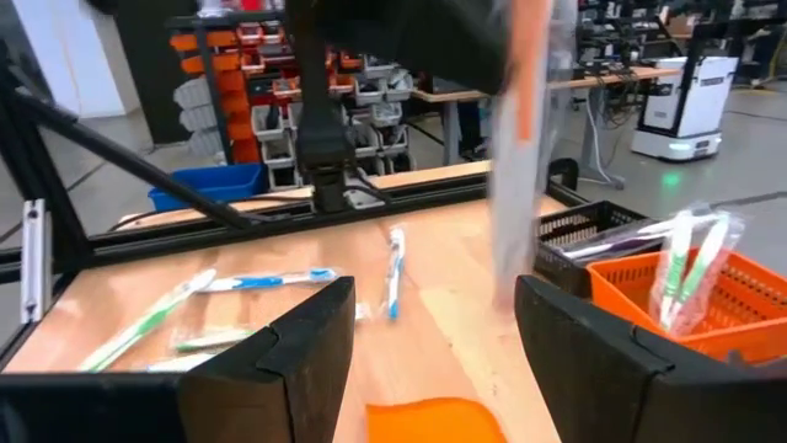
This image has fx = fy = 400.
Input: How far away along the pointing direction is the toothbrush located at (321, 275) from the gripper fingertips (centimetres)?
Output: 33.5 cm.
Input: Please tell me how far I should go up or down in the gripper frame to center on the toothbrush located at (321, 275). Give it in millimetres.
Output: Down 174 mm.
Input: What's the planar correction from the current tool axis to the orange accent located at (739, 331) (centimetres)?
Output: Right 24.9 cm, down 12.5 cm.
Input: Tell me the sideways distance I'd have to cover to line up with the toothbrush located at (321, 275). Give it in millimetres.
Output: Left 101 mm.
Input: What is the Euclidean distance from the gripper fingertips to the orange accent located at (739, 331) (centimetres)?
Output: 31.8 cm.
